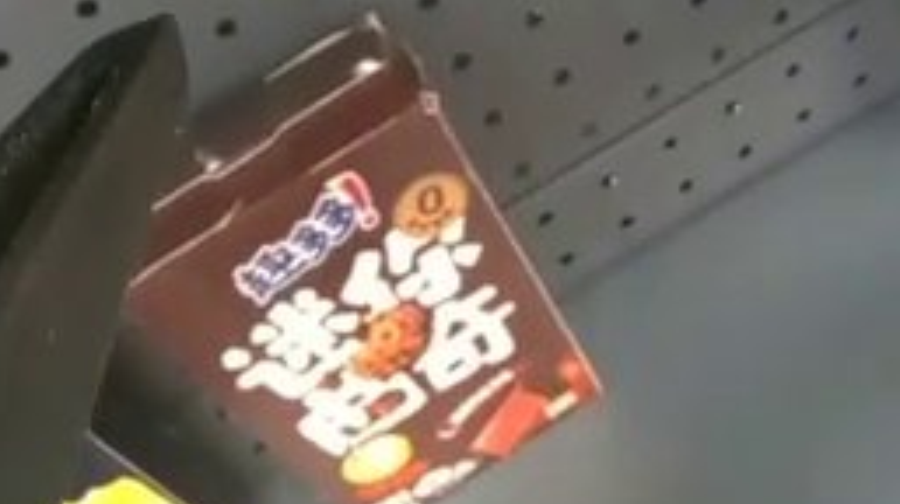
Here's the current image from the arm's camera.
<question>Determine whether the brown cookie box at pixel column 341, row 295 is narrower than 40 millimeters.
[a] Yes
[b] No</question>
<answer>b</answer>
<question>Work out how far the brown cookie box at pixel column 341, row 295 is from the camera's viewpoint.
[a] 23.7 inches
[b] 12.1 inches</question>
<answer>b</answer>
